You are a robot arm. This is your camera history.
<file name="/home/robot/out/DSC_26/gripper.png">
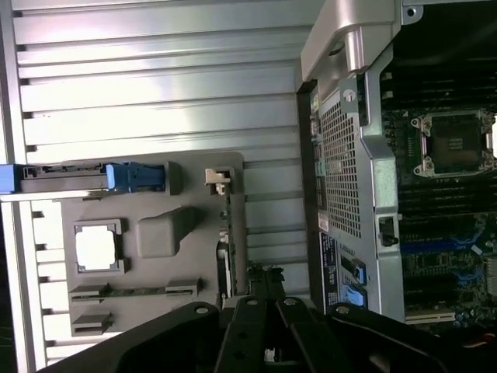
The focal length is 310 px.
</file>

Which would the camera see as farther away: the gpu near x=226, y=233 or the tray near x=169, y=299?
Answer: The tray
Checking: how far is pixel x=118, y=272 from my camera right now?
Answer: 35.0 centimeters
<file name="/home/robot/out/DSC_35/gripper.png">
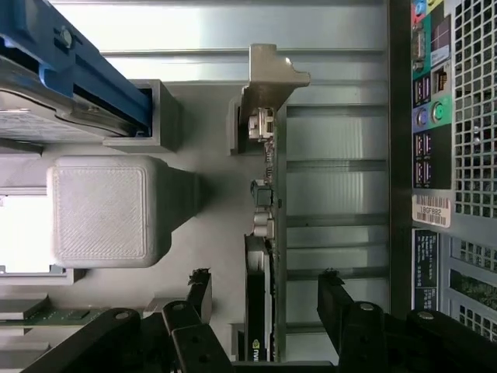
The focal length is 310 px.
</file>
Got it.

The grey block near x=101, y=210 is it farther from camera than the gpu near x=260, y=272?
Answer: Nope
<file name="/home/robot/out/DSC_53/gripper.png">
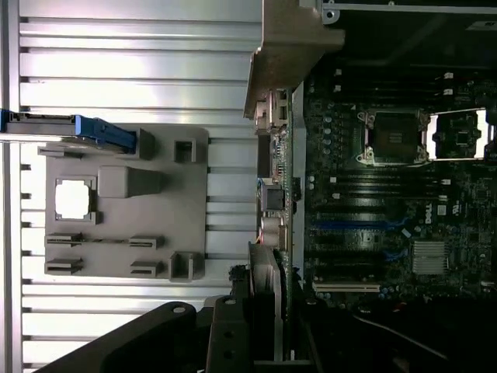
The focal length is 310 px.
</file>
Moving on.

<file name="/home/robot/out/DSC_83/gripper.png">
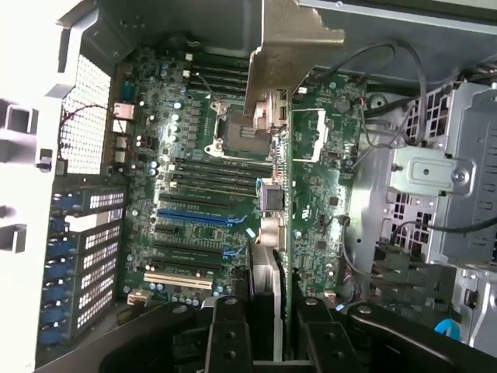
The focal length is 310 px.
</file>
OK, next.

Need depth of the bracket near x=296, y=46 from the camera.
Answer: 9.0 centimeters
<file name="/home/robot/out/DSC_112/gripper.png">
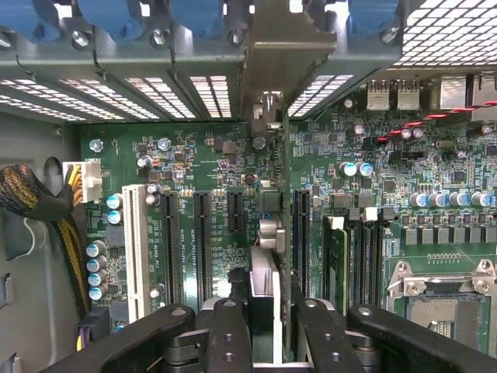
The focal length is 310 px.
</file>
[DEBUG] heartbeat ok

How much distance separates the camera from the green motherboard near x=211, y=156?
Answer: 18.9 centimeters
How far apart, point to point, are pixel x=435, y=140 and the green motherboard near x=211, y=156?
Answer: 14.2 centimeters
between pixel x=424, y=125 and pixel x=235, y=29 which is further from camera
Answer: Pixel x=424, y=125
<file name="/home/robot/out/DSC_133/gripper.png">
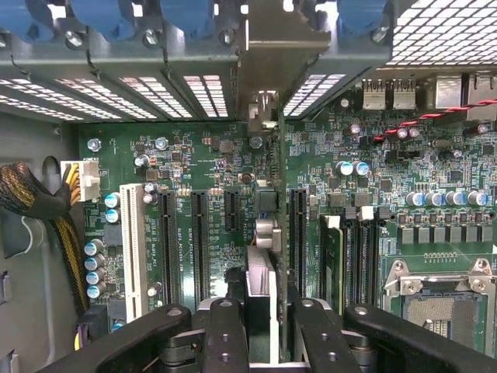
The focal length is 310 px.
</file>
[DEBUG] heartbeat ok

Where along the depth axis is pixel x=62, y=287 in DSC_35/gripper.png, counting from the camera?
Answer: 21.2 centimeters
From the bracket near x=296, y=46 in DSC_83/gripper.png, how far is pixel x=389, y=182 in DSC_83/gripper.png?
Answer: 26.3 centimeters
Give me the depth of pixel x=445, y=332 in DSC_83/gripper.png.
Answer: 30.7 centimeters
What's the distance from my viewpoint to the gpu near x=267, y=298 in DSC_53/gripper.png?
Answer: 11.6 centimeters
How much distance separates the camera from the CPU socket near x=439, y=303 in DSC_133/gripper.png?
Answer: 19.9 centimeters
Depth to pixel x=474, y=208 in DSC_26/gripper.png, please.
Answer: 35.3 centimeters
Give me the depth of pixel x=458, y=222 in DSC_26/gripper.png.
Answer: 35.3 centimeters
